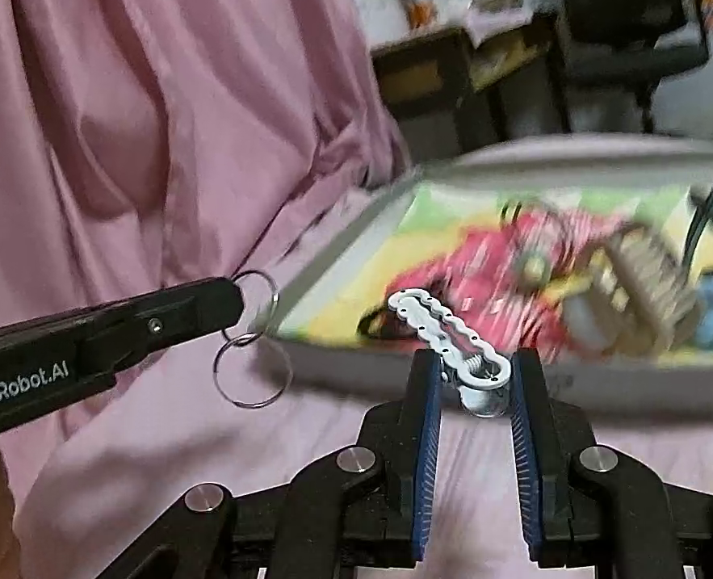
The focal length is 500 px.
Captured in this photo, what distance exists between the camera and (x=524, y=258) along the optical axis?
0.267 m

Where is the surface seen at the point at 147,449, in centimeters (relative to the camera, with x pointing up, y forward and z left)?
(-8.9, 24.9, 11.9)

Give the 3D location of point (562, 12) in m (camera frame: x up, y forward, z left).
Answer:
(1.116, 1.645, -0.788)

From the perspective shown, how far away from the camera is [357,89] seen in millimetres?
980

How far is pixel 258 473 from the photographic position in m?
0.210

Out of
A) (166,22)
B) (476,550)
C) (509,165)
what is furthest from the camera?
(166,22)

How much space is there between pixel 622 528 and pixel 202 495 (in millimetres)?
64

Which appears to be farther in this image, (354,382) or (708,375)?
(354,382)

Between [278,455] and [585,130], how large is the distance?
2084 mm

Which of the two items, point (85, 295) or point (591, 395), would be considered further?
point (85, 295)

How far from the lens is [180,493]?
208 mm

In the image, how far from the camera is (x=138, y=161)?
0.587 meters

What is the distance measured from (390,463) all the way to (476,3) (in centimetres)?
173.1

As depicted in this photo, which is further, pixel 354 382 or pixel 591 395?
pixel 354 382

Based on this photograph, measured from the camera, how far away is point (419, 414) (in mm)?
94

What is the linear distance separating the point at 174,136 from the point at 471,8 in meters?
1.294

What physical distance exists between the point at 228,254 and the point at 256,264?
5.0 centimetres

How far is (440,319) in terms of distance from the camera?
5.70 inches

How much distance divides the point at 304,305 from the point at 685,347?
0.723 feet

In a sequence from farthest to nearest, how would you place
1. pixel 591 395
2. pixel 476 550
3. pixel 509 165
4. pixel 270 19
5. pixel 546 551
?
pixel 270 19 > pixel 509 165 > pixel 591 395 > pixel 476 550 > pixel 546 551

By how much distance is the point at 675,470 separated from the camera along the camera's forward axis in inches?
5.62

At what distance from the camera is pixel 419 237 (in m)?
0.377

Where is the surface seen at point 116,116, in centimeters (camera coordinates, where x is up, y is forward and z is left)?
(19.5, 53.0, 30.3)
